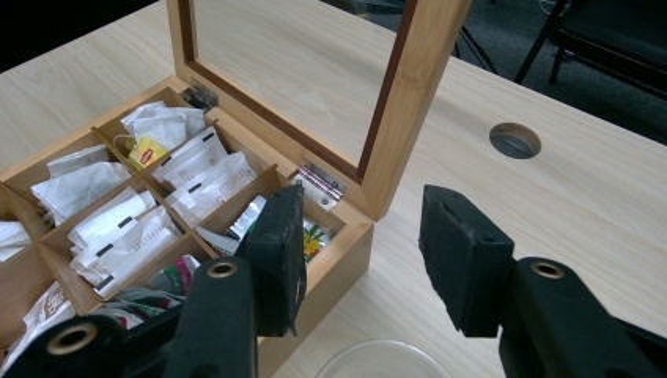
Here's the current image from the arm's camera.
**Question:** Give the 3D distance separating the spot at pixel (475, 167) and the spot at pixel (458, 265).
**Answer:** 10.9 inches

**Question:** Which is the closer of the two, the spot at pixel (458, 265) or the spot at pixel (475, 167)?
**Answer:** The spot at pixel (458, 265)

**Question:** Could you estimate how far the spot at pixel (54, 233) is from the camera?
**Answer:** 8.5 inches

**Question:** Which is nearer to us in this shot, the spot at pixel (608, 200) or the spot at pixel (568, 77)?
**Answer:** The spot at pixel (608, 200)

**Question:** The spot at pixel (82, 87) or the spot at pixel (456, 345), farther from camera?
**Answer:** The spot at pixel (82, 87)

